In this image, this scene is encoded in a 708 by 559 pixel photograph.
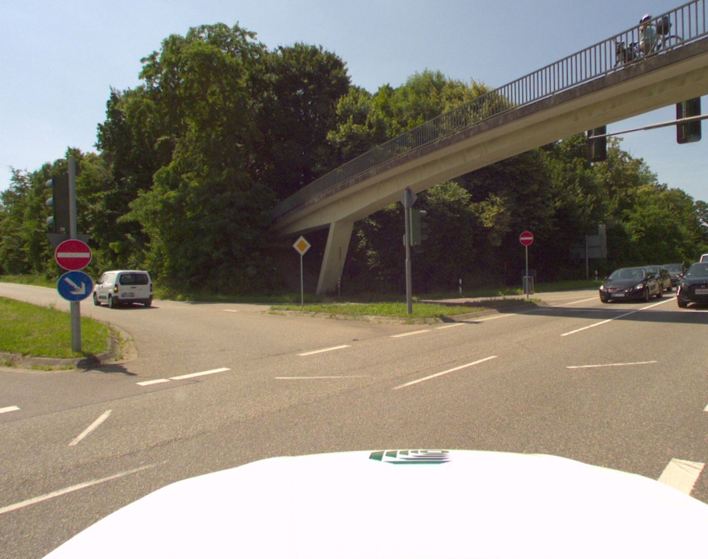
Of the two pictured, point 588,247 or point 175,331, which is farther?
point 588,247

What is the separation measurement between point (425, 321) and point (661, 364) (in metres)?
8.07

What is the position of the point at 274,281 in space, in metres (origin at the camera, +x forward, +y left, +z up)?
(30.97, 4.80, -0.08)

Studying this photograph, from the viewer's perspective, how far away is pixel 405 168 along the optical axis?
21.2 m

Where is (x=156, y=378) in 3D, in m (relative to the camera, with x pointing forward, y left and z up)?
(8.14, 3.07, -1.53)

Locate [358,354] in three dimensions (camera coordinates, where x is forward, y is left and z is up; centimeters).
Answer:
(959, -12, -142)

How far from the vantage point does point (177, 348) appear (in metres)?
11.4

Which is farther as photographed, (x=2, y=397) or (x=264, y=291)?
(x=264, y=291)

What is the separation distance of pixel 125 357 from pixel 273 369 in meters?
3.70

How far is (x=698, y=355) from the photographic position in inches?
288

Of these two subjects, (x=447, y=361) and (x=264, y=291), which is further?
(x=264, y=291)

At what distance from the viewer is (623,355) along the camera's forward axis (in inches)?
306

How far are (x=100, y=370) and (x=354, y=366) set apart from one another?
14.8 feet

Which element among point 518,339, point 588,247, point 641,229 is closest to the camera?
point 518,339

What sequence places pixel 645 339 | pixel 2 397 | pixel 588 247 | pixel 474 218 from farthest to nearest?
1. pixel 588 247
2. pixel 474 218
3. pixel 645 339
4. pixel 2 397

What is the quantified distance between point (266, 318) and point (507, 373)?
12.3 m

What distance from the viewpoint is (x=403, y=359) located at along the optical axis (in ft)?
28.3

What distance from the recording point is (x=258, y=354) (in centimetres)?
1007

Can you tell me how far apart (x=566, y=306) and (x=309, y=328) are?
1032cm

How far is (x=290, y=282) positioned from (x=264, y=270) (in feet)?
8.99

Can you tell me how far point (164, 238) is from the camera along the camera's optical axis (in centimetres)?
3441

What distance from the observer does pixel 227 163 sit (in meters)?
34.4

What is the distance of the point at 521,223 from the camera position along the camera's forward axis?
114ft
